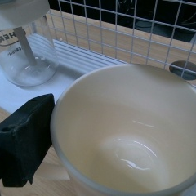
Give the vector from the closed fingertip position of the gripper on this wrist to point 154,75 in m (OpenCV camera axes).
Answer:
(0.016, -0.023, 0.000)

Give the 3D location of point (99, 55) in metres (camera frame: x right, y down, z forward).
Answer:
(0.003, -0.067, 0.279)

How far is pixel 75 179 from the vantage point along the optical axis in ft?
0.225

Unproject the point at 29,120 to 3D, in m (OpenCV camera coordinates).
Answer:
(-0.027, 0.009, 0.074)

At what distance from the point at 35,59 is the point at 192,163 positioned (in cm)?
19.1

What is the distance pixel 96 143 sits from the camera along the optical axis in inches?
5.44

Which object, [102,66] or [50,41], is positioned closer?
[50,41]

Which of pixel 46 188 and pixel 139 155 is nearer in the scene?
pixel 139 155

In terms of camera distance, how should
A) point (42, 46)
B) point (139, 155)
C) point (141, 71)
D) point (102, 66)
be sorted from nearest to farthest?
point (141, 71)
point (139, 155)
point (42, 46)
point (102, 66)

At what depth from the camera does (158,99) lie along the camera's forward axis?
119 millimetres

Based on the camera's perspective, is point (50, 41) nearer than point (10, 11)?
No

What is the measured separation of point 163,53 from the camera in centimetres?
29.8

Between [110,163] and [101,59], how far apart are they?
17.4 centimetres

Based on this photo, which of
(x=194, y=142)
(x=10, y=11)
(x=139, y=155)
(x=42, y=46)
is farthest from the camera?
(x=42, y=46)

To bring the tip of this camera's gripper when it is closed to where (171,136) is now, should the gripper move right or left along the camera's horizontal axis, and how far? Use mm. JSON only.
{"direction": "right", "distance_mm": 30}

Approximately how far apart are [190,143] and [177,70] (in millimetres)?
196

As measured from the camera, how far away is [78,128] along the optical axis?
11.5 cm

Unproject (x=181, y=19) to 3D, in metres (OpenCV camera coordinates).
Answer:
(0.781, -0.729, 1.579)

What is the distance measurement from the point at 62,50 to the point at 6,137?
24.8 cm

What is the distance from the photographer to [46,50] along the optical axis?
8.47 inches

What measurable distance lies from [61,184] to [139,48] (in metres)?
0.246

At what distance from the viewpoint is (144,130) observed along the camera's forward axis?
138 mm

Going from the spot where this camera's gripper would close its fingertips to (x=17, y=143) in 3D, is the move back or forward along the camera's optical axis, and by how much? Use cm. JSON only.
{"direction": "back", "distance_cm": 4.5}

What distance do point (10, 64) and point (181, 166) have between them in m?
0.200

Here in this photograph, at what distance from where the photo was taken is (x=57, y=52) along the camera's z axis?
11.50 inches

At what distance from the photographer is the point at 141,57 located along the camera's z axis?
29.0 cm

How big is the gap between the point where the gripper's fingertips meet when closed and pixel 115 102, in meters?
0.021
